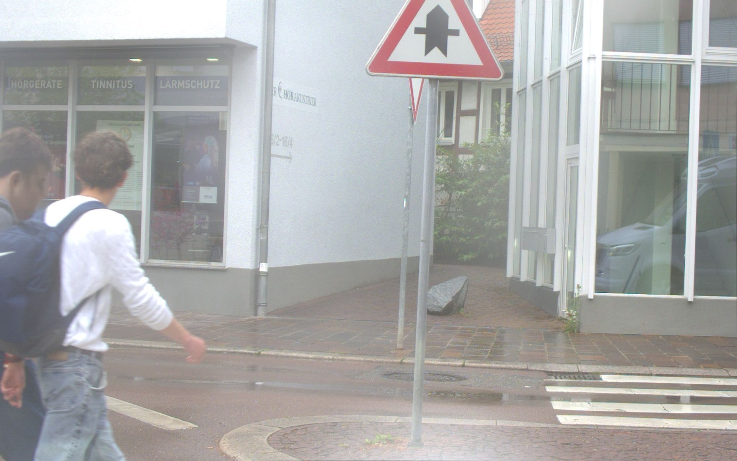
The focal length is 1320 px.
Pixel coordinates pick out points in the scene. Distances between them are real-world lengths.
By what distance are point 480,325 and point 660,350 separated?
2.23 meters

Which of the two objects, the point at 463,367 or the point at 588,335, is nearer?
the point at 463,367

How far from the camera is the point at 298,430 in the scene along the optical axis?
8.81 m

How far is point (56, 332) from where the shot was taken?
14.9 ft

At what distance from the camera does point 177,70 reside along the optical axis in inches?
723

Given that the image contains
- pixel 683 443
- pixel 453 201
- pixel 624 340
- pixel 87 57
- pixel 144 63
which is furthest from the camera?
pixel 453 201

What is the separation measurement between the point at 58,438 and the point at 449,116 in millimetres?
20628

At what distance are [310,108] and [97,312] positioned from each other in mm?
13631

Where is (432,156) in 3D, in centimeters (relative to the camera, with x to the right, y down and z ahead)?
(121, -124, 2391)

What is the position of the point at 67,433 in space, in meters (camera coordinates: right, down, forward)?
(-1.03, 0.71, 4.52)

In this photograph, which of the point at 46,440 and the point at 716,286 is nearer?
the point at 46,440

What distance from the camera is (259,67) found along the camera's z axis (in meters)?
16.7

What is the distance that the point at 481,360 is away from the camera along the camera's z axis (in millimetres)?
13555

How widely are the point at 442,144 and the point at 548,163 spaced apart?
4940mm

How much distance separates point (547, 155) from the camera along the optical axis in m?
19.8

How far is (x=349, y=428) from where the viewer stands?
8.85m

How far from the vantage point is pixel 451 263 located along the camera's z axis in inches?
1041

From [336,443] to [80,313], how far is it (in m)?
4.00

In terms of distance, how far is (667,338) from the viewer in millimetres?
16131

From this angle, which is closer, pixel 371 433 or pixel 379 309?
pixel 371 433

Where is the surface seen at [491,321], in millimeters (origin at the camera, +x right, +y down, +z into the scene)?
(1624, 1229, 17026)

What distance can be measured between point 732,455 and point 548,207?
38.1 ft

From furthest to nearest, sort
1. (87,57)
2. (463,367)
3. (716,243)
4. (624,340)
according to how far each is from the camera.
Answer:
(716,243) > (87,57) > (624,340) > (463,367)
